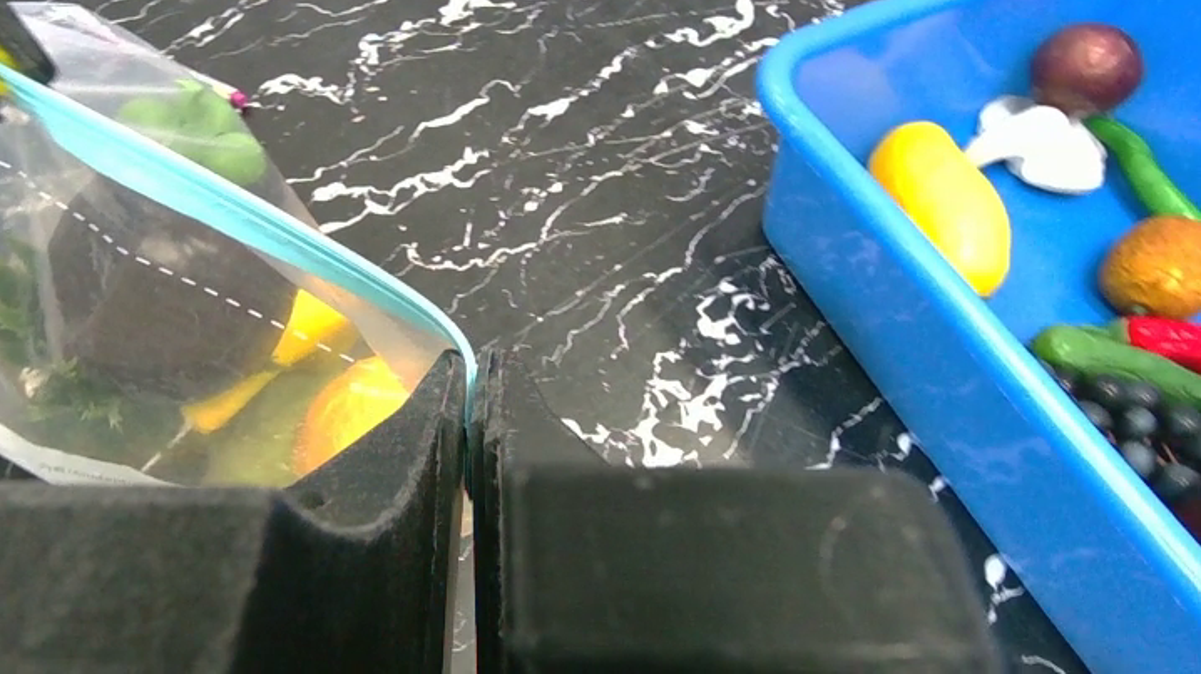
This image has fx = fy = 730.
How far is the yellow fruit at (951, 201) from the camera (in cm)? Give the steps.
True size ≈ 10.1 cm
Opposite edges: (889, 132), (1008, 264)
Size in pixels = √((1008 - 889)² + (264 - 132)²) = 178 px
Distance = focal length · true size / size in pixels = 730 · 10.1 / 178 = 41.4 cm
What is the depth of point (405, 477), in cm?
8.1
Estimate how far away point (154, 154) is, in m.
0.15
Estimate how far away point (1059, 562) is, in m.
0.31
